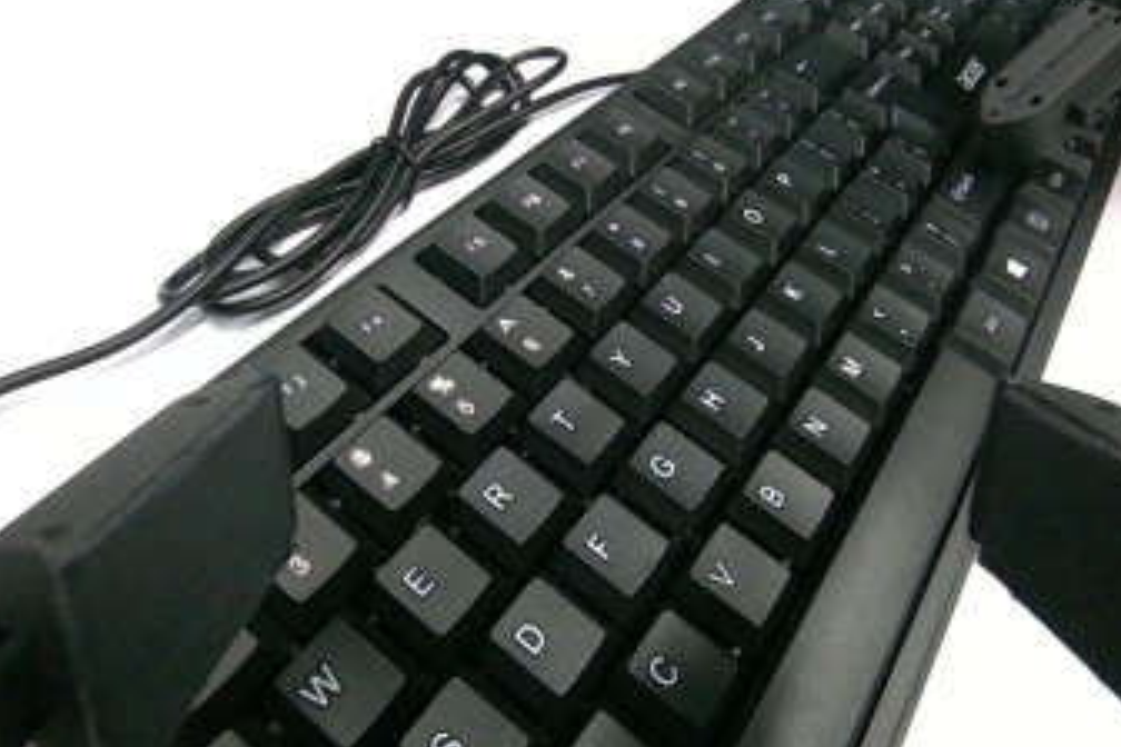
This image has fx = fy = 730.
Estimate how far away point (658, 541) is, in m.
0.12
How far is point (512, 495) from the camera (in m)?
0.12
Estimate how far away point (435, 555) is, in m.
0.12
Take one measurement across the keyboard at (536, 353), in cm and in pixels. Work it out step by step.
Physical size ~ 17.6 cm
Edge pixels: (248, 353), (1042, 353)
Size in pixels = 1042 - 248 = 794 px
